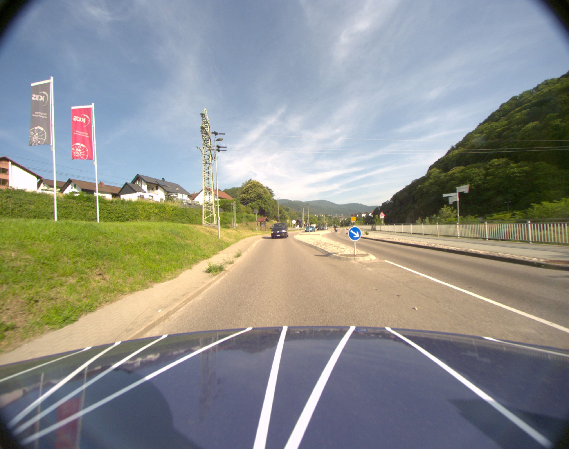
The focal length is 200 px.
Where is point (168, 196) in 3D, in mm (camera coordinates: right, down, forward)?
(-32961, -8501, 55966)

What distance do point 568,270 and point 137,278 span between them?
12.0 m

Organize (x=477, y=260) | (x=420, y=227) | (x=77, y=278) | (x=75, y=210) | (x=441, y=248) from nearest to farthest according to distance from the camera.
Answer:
(x=77, y=278) → (x=477, y=260) → (x=441, y=248) → (x=420, y=227) → (x=75, y=210)

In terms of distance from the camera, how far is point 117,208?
30.7 metres

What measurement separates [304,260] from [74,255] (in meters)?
7.31

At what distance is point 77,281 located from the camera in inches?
167

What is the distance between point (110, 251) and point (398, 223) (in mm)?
27526

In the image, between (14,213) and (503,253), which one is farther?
(14,213)

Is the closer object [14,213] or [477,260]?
[477,260]

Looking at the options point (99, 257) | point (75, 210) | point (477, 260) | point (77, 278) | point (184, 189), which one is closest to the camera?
point (77, 278)

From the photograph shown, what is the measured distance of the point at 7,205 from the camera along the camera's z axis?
2066cm

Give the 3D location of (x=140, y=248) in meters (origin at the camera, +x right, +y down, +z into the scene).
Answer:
(-5.26, 0.79, 7.27)

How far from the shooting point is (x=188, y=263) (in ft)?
26.3

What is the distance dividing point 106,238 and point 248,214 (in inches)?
2374

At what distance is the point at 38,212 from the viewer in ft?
72.5

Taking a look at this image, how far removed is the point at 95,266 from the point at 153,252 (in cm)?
236

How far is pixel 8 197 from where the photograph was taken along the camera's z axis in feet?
71.3

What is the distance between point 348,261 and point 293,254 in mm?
3576

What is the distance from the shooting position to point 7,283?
137 inches

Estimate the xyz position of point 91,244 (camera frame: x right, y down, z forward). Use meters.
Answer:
(-5.62, 0.53, 5.79)

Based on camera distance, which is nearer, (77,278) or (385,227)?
(77,278)

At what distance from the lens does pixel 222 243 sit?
48.2 feet

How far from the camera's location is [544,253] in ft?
25.3
